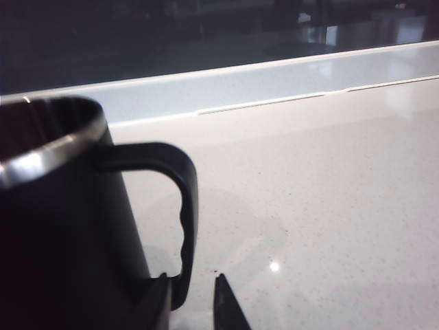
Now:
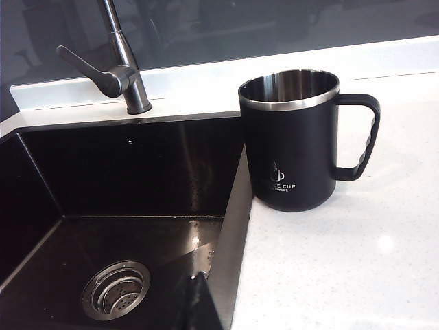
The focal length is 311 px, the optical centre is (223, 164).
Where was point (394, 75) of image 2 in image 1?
[246, 105]
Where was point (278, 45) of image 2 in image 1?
[102, 70]
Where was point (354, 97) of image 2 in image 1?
[136, 155]
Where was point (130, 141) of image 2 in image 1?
out of view
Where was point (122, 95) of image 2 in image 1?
out of view
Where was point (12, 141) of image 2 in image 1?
out of view
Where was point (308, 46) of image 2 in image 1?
[142, 72]
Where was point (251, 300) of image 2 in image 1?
out of view
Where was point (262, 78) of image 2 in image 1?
out of view
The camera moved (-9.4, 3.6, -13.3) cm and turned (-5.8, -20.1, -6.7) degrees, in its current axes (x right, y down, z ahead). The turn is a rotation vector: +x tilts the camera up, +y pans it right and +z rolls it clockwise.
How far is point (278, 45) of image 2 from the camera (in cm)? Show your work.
In image 1: (102, 70)
Lens distortion: small
Without the rotation = (102, 70) rotated by (5.8, 20.1, 6.7) degrees = (227, 35)
Shift in x = 227 − 278 = -51 px
Pixels from centre = 227 − 223 = 4 px
Depth = (focal length × move right − pixels from centre × move ahead) / shift = (311 × (-9.4) − 4 × (-13.3)) / (-51) = (-2923.4 − (-53.2)) / (-51) = -2870.2 / (-51) = 56.3 cm
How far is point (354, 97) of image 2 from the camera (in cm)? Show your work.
In image 1: (136, 155)
Lens distortion: small
Without the rotation = (136, 155) rotated by (5.8, 20.1, 6.7) degrees = (250, 120)
Shift in x = 250 − 354 = -104 px
Pixels from centre = 250 − 223 = 27 px
Depth = (focal length × move right − pixels from centre × move ahead) / shift = (311 × (-9.4) − 27 × (-13.3)) / (-104) = (-2923.4 − (-359.1)) / (-104) = -2564.3 / (-104) = 24.7 cm
